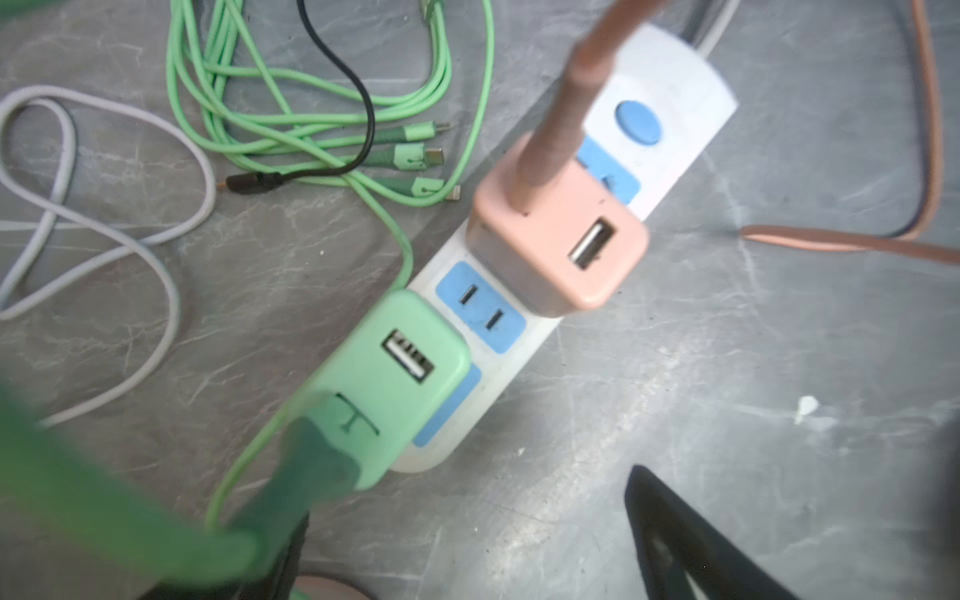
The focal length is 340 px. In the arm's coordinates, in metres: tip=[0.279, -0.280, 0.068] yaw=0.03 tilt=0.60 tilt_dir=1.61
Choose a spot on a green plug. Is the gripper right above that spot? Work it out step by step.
Green plug: pixel (400, 384)
Spot straight below the gripper: (465, 434)
Offset right in the image ≈ -0.014 m
Offset up in the image ≈ 0.029 m
Image right, in the arm's axes = (cos(yaw), sin(yaw)) = (cos(0.03), sin(0.03)) = (1.000, 0.030)
Image up, in the arm's axes = (-sin(yaw), cos(yaw)) = (-0.030, 1.000)
Move = offset right * image right + offset up * image up = -0.014 * (1.000, 0.030) + 0.029 * (-0.030, 1.000) = (-0.015, 0.029) m
New position = tip + move = (0.279, -0.280) + (-0.015, 0.029) = (0.264, -0.251) m
Length of the move = sqrt((-0.015)^2 + 0.029^2) = 0.033 m
Lined up (within 0.02 m)? 0.033 >= 0.02, so no
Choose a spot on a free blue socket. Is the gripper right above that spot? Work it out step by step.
Free blue socket: pixel (480, 306)
Spot straight below the gripper: (465, 434)
Offset right in the image ≈ 0.006 m
Offset up in the image ≈ 0.050 m
Image right, in the arm's axes = (cos(yaw), sin(yaw)) = (cos(0.03), sin(0.03)) = (1.000, 0.030)
Image up, in the arm's axes = (-sin(yaw), cos(yaw)) = (-0.030, 1.000)
Move = offset right * image right + offset up * image up = 0.006 * (1.000, 0.030) + 0.050 * (-0.030, 1.000) = (0.005, 0.050) m
New position = tip + move = (0.279, -0.280) + (0.005, 0.050) = (0.284, -0.230) m
Length of the move = sqrt(0.005^2 + 0.050^2) = 0.050 m
Lined up (within 0.02 m)? 0.050 >= 0.02, so no
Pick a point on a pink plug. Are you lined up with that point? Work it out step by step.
Pink plug: pixel (561, 244)
Spot straight below the gripper: (465, 434)
Offset right in the image ≈ 0.024 m
Offset up in the image ≈ 0.059 m
Image right, in the arm's axes = (cos(yaw), sin(yaw)) = (cos(0.03), sin(0.03)) = (1.000, 0.030)
Image up, in the arm's axes = (-sin(yaw), cos(yaw)) = (-0.030, 1.000)
Move = offset right * image right + offset up * image up = 0.024 * (1.000, 0.030) + 0.059 * (-0.030, 1.000) = (0.022, 0.060) m
New position = tip + move = (0.279, -0.280) + (0.022, 0.060) = (0.301, -0.220) m
Length of the move = sqrt(0.022^2 + 0.060^2) = 0.064 m
Lined up (within 0.02 m)? 0.064 >= 0.02, so no
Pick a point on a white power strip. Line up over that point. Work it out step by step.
White power strip: pixel (670, 68)
Spot straight below the gripper: (465, 434)
Offset right in the image ≈ 0.082 m
Offset up in the image ≈ 0.138 m
Image right, in the arm's axes = (cos(yaw), sin(yaw)) = (cos(0.03), sin(0.03)) = (1.000, 0.030)
Image up, in the arm's axes = (-sin(yaw), cos(yaw)) = (-0.030, 1.000)
Move = offset right * image right + offset up * image up = 0.082 * (1.000, 0.030) + 0.138 * (-0.030, 1.000) = (0.078, 0.140) m
New position = tip + move = (0.279, -0.280) + (0.078, 0.140) = (0.357, -0.140) m
Length of the move = sqrt(0.078^2 + 0.140^2) = 0.160 m
Lined up before moving (within 0.02 m)? 0.160 >= 0.02, so no
